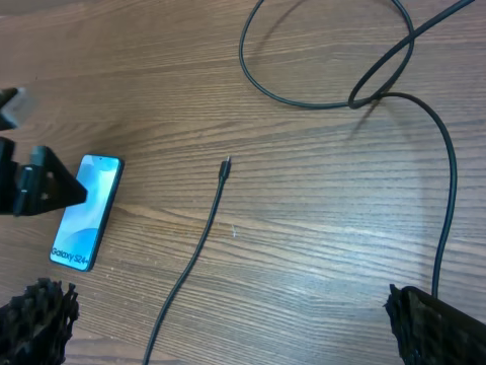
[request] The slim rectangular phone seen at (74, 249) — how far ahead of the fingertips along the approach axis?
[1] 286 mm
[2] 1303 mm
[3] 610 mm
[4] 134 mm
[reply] [1]
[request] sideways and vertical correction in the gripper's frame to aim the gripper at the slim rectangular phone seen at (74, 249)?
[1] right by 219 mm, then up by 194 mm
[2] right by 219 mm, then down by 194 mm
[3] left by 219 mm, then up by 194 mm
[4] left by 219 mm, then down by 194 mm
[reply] [4]
